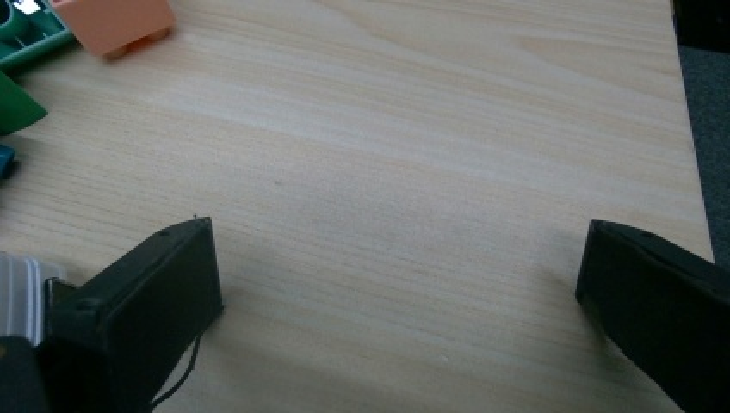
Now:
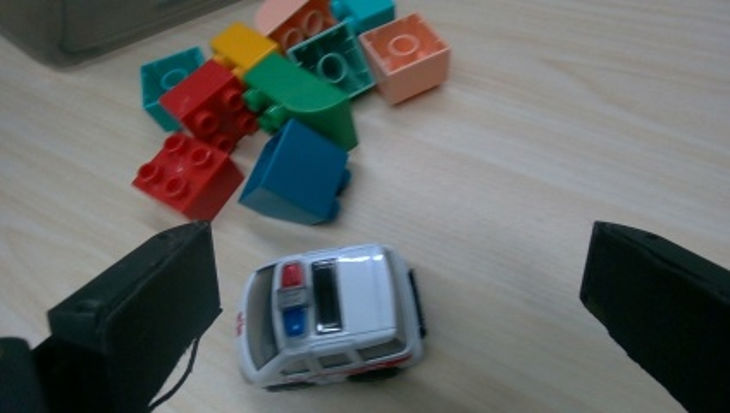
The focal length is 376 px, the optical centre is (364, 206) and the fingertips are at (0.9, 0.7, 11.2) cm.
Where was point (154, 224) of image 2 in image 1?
out of view
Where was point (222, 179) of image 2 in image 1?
out of view
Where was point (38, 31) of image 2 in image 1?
out of view
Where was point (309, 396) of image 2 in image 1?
out of view
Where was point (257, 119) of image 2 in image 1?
out of view
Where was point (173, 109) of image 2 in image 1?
out of view
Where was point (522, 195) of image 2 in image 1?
[260, 154]
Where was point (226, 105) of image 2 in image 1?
out of view
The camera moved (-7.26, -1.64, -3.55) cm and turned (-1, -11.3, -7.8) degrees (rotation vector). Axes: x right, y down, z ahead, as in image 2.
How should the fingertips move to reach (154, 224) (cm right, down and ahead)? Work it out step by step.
Match in image 1: out of view, so can't triangulate
Depth ≈ 17.1 cm
Right of the camera = (x − centre x) × depth ÷ focal length = (154 − 364) × 17.1 ÷ 376 = -9.6 cm
Down from the camera = (y − centre y) × depth ÷ focal length = (224 − 206) × 17.1 ÷ 376 = 0.8 cm
From the fingertips = (right, down, depth) − fingertips = (-9.6, 0.8, 17.1) − (0.9, 0.7, 11.2) = (-10.5, 0.1, 5.9) cm
Between the fingers? no
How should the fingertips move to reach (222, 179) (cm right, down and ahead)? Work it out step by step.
Match in image 1: out of view, so can't triangulate
Depth ≈ 16.4 cm
Right of the camera = (x − centre x) × depth ÷ focal length = (222 − 364) × 16.4 ÷ 376 = -6.2 cm
Down from the camera = (y − centre y) × depth ÷ focal length = (179 − 206) × 16.4 ÷ 376 = -1.2 cm
From the fingertips = (right, down, depth) − fingertips = (-6.2, -1.2, 16.4) − (0.9, 0.7, 11.2) = (-7.1, -1.9, 5.2) cm
Between the fingers? no
